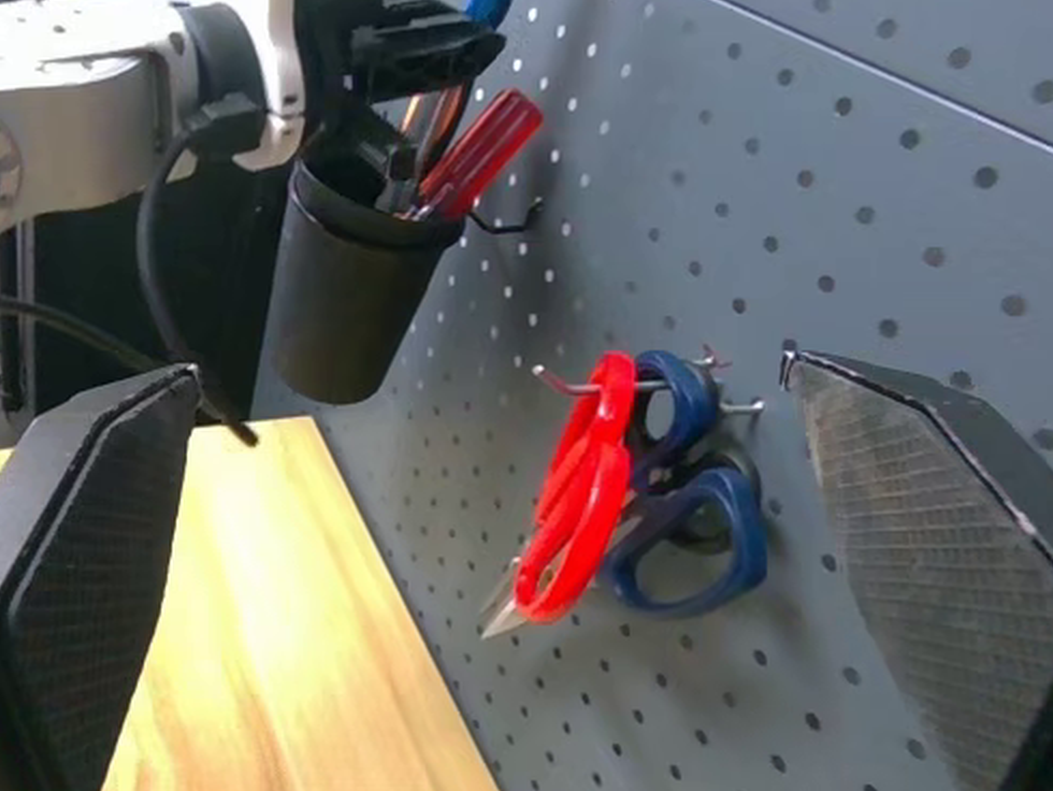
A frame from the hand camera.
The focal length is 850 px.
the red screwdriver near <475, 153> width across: 2 centimeters
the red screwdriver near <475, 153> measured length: 6 centimeters
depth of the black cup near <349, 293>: 38 centimeters
